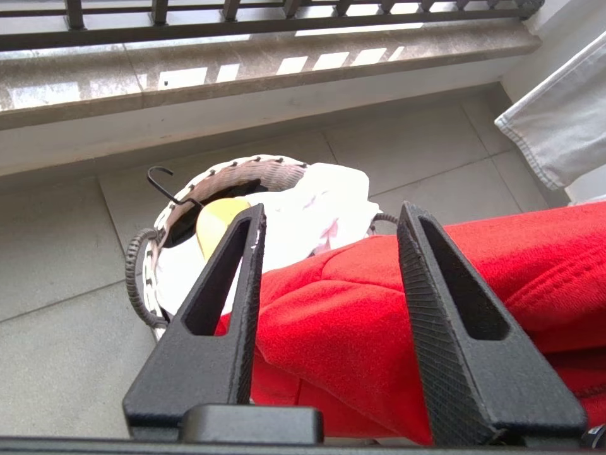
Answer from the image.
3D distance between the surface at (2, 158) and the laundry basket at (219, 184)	40.8 cm.
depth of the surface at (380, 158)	131.7 cm.
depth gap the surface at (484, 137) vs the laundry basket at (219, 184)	89.8 cm.
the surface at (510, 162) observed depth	156.4 cm.
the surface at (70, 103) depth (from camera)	68.5 cm.
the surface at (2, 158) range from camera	71.8 cm.
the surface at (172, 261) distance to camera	59.8 cm.
